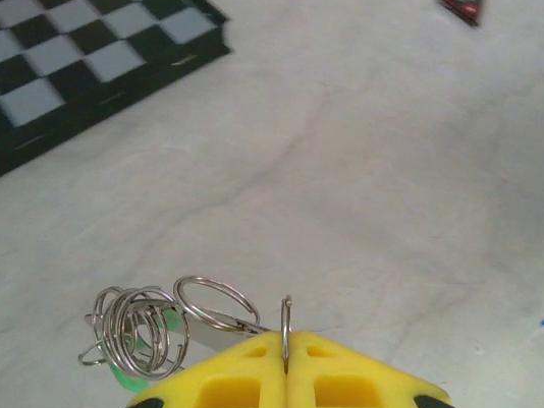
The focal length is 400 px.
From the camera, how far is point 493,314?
12.13 inches

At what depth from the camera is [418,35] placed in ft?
1.495

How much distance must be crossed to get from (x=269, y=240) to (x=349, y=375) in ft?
0.865

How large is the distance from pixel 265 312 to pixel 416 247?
5.41 inches

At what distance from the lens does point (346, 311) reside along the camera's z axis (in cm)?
30.8

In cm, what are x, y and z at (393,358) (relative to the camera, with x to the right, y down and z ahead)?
(9.0, 11.5, 29.3)

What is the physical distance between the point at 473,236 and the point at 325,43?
26.0cm

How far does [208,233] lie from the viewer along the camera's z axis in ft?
1.104

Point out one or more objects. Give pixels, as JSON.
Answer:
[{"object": "keyring", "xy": [141, 329]}]

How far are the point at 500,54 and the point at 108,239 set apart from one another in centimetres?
45.7

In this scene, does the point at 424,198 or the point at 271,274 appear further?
the point at 424,198

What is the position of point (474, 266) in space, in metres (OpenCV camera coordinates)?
(0.168, 0.052, 0.327)

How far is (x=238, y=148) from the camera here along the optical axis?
37.7 centimetres

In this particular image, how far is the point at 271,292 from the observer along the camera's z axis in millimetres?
314

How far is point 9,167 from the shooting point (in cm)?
35.5

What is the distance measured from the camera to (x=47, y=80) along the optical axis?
14.10 inches

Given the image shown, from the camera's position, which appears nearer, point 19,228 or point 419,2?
point 19,228

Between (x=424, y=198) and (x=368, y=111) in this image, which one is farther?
(x=368, y=111)
